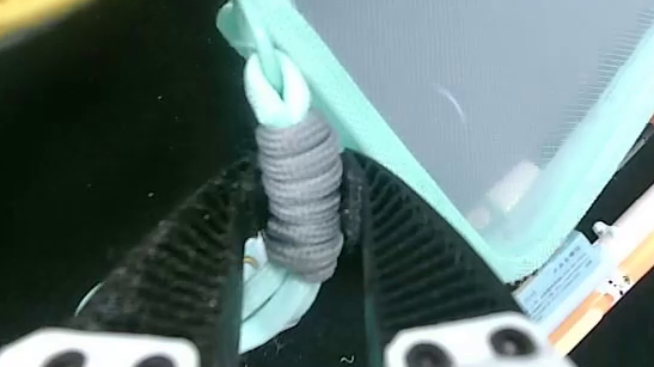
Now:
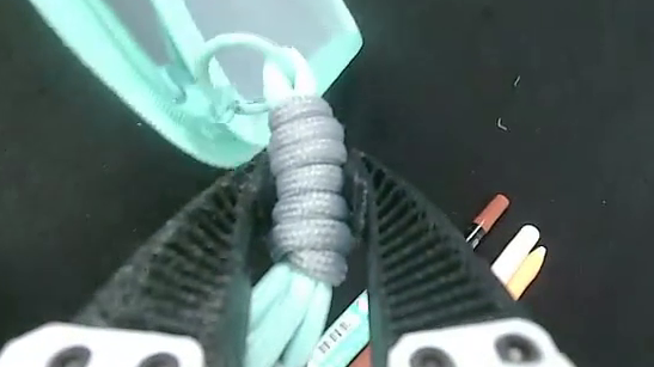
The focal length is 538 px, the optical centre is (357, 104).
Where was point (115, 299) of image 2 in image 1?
on the gripper
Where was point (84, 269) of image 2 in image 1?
[81, 132]
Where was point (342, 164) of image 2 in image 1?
moved
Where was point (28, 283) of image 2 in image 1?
[1, 145]
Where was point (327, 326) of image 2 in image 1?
hidden
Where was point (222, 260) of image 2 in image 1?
on the gripper
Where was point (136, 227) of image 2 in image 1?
[157, 79]
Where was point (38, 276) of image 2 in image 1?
[16, 136]
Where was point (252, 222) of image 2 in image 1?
on the gripper
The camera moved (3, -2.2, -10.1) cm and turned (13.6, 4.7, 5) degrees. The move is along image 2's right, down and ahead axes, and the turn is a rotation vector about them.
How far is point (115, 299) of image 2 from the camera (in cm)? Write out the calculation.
Same point in image 1: it moves with the camera, so can't triangulate
Depth by eye ≈ 8.6 cm
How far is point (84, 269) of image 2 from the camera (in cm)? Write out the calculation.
Same point in image 1: (81, 132)
Lens distortion: small
Corrected for the turn = (81, 132) rotated by (-13.6, -4.7, -5) degrees = (17, 298)
Disparity in x = 17 - 84 = -67 px
Pixels from centre = 17 - 357 = -340 px
Depth = (focal length · move right - pixels from centre · move ahead) / disparity = (538 · 3 - (-340) · (-10.1)) / (-67) = (1614 - 3434) / (-67) = -1820 / (-67) = 27.2 cm
